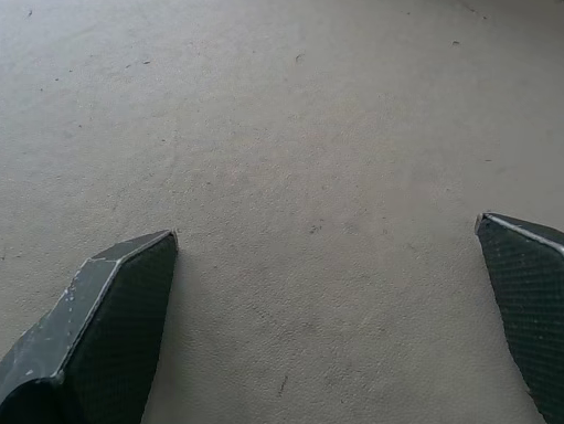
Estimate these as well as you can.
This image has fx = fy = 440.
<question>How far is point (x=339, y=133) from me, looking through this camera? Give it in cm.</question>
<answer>About 12.1 cm.</answer>
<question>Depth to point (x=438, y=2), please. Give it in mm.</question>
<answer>Somewhere near 156 mm.</answer>
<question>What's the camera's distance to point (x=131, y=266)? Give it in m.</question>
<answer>It's 0.078 m away.</answer>
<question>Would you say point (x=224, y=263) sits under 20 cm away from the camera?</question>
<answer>yes</answer>
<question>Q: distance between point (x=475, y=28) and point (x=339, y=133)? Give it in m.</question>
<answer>I get 0.070 m.</answer>
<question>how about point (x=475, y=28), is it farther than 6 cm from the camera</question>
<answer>yes</answer>
